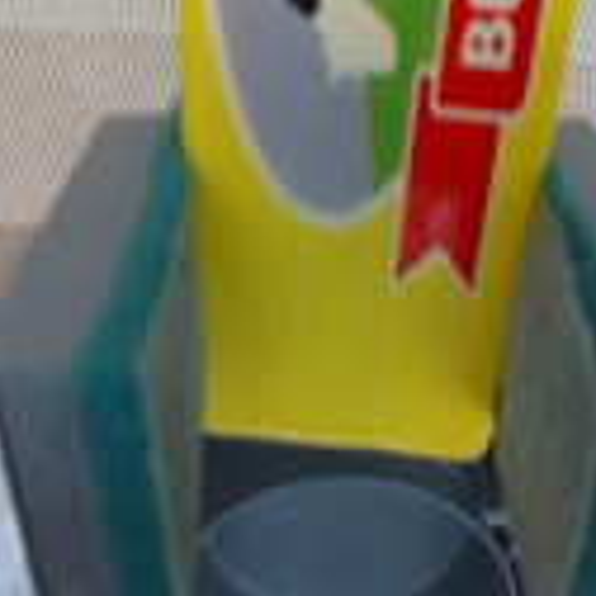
camera to the spot at pixel column 186, row 40 distance pls
Measure in m. Reply in plain English.
Somewhere near 0.070 m.
Judge whether the spot at pixel column 243, row 366 lies more than 0.15 m away from the camera. Return a boolean.
False
What is the distance between the camera and the spot at pixel column 560, row 26? Measure in m. Reply in plain English.
Roughly 0.068 m from the viewpoint.
What's the camera's distance to the spot at pixel column 513, row 82? Measure in m. Reply in plain English.
Roughly 0.070 m.
So how far away from us is the spot at pixel column 447, row 219 in this picture? Measure in m. Reply in plain English.
About 0.076 m from the camera.
distance from the spot at pixel column 465, row 281 to the spot at pixel column 447, row 219? Measure in m. Reply in plain English.
Around 0.007 m.
Is the spot at pixel column 465, row 281 nearer than 0.1 m to the camera or not? Return a boolean.
True
What's the z-distance of the spot at pixel column 522, row 30 from the camera? Measure in m. Reply in plain English.
Roughly 0.068 m.
